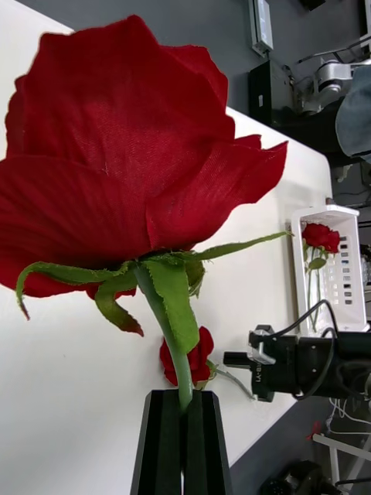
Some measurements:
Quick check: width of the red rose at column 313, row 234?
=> 2.5 inches.
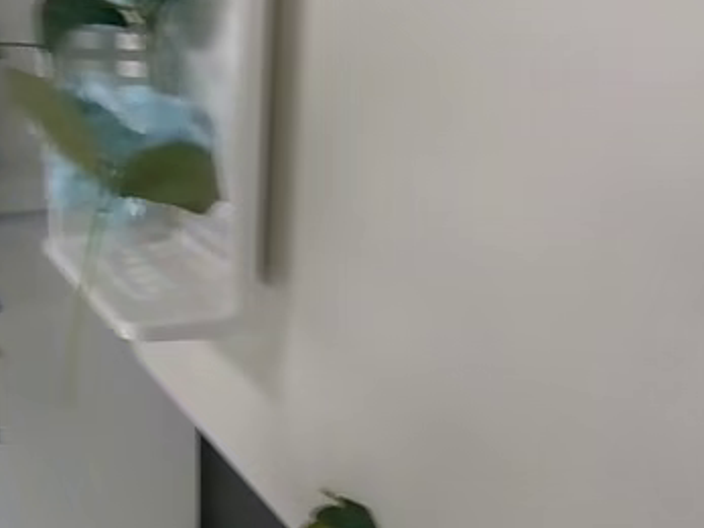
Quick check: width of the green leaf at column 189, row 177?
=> 2.2 inches.
